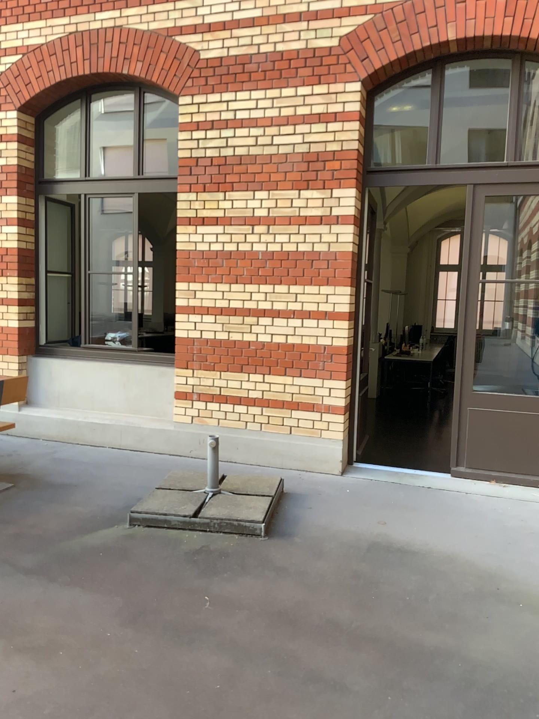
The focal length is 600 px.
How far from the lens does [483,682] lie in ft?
7.51

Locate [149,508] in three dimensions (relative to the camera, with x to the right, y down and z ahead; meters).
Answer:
(-0.78, 0.97, 3.82)

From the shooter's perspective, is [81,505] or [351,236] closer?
[81,505]

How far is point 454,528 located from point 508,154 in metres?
2.81

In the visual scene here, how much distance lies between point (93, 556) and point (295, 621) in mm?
1220

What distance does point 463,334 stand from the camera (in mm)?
4832

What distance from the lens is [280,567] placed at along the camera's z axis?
3.19 m

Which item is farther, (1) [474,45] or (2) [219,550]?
(1) [474,45]

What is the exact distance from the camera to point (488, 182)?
465 cm

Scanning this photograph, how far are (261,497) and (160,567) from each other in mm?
1051

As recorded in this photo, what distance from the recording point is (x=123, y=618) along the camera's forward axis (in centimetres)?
264

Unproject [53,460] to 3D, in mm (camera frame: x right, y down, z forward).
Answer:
(-1764, 838, 4844)

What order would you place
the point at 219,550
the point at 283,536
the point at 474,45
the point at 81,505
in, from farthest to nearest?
the point at 474,45 → the point at 81,505 → the point at 283,536 → the point at 219,550

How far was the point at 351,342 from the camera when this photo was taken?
4852mm

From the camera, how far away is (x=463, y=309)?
483cm

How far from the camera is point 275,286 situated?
4.97 meters

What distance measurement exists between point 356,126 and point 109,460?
335cm

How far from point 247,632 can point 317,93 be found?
3948mm

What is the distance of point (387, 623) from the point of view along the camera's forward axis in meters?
2.67

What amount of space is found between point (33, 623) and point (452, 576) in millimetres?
2061

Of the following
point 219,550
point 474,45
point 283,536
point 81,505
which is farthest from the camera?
point 474,45

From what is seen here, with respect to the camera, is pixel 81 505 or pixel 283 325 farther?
pixel 283 325

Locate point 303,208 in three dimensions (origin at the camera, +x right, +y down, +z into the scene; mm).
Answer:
(264, -1211, 4836)
